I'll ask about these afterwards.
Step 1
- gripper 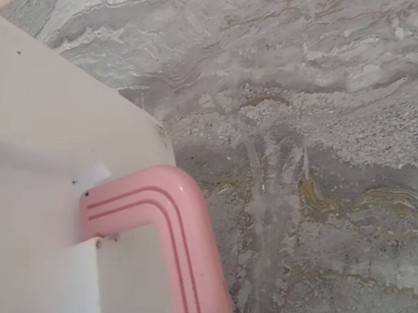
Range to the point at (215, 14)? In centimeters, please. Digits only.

36.5

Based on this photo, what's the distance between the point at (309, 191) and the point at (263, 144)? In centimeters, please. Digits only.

5.0

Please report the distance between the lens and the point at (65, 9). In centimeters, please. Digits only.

47.9

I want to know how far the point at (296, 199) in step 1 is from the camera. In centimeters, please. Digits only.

27.5

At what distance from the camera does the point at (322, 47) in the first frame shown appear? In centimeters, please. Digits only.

30.3

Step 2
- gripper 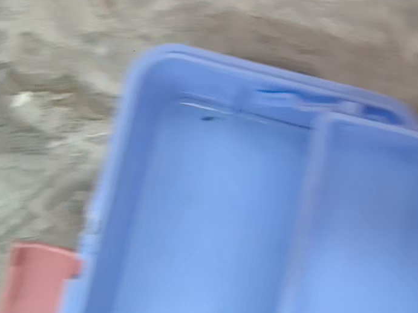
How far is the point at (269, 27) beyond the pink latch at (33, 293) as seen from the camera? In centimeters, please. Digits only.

7.2

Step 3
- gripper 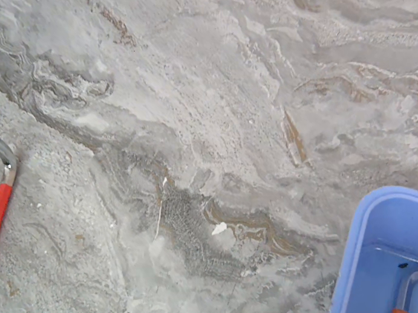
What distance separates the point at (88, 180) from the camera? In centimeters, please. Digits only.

35.5

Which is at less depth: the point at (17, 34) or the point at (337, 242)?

point at (337, 242)

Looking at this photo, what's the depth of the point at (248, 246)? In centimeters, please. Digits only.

30.3

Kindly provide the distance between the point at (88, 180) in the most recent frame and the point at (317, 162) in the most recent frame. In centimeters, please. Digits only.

19.5

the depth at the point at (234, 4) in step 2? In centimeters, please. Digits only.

28.9

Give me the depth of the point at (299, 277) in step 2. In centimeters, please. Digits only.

17.7

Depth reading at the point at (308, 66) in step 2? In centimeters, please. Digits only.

28.2

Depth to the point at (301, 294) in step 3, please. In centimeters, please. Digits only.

28.0

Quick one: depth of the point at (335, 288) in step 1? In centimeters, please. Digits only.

24.6

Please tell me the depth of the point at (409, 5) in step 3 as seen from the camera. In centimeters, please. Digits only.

38.6

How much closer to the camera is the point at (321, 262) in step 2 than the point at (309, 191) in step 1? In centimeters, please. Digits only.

8.1

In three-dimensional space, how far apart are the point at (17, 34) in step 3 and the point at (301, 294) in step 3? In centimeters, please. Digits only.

40.3

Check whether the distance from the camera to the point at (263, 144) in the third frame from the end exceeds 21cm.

yes

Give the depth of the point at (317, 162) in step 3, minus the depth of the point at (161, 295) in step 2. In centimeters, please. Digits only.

6.2

